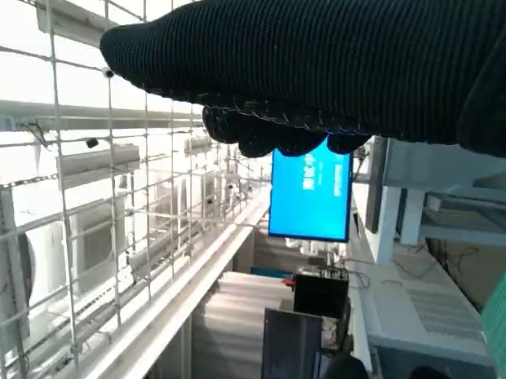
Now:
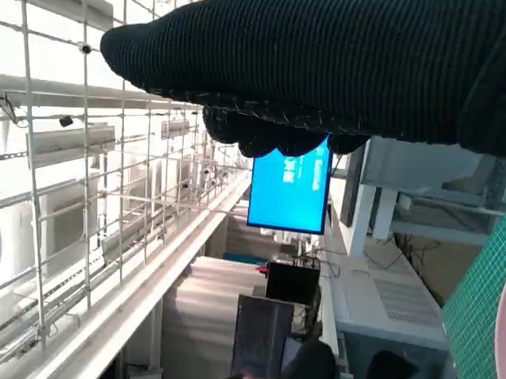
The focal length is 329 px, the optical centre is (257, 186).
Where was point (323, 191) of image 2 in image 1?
[345, 196]
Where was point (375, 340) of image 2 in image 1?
[412, 354]
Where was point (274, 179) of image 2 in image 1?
[294, 187]
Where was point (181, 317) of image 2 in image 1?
[210, 334]
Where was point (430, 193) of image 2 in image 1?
[460, 192]
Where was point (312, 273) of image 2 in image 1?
[340, 284]
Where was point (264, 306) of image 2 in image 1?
[290, 320]
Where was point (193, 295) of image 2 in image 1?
[222, 311]
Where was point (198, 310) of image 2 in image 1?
[227, 327]
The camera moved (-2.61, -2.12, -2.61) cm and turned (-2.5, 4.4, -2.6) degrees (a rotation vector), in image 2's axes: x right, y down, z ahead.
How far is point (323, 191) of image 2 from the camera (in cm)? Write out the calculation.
In image 1: (345, 196)
Lens distortion: small
Corrected for the turn = (345, 196) rotated by (2.5, -4.4, 2.6) degrees = (318, 185)
Shift in y = 185 - 191 = -6 px, too small to triangulate
Depth by eye ≈ 143.7 cm
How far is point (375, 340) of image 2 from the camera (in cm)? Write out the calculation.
In image 1: (412, 354)
Lens distortion: small
Corrected for the turn = (412, 354) rotated by (2.5, -4.4, 2.6) degrees = (372, 337)
Shift in x = 372 - 375 = -3 px, too small to triangulate
Depth by eye ≈ 172.5 cm
